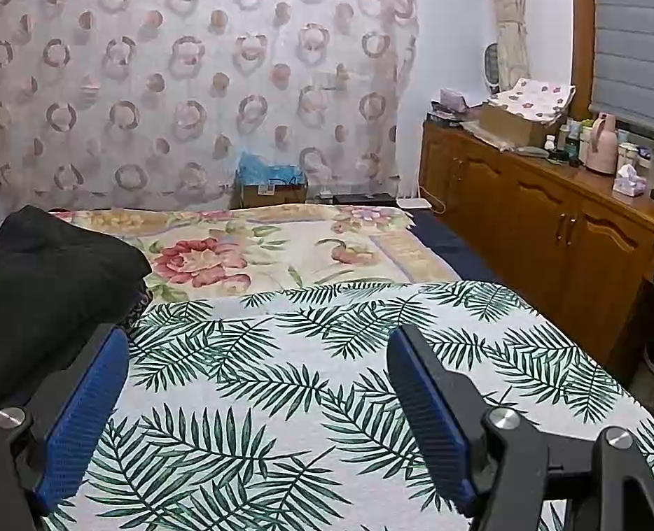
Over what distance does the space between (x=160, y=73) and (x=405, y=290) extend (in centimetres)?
170.6

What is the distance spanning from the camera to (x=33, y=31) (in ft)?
4.66

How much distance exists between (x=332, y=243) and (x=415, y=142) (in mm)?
1232

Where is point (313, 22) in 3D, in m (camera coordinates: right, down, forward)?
(-0.032, -1.157, 1.845)

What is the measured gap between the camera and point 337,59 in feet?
6.43

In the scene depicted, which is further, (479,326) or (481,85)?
(481,85)

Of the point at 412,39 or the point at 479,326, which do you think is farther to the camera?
the point at 412,39

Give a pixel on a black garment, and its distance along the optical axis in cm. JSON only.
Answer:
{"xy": [2, 313], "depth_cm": 25.2}

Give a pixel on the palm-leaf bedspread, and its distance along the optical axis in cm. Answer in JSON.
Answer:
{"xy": [267, 424], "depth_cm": 35.3}

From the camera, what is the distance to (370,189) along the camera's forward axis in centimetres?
230.2

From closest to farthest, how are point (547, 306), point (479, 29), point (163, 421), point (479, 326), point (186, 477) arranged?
1. point (186, 477)
2. point (163, 421)
3. point (479, 326)
4. point (547, 306)
5. point (479, 29)

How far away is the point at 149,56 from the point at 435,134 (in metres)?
1.50

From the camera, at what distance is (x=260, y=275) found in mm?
1112

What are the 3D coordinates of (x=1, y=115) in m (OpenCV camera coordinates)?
(-1.517, -0.692, 1.525)

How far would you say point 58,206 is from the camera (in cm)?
182.5

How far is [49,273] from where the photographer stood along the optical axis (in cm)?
30.3

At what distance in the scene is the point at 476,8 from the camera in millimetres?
2052

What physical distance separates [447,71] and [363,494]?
7.645 ft

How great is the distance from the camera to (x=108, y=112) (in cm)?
172.8
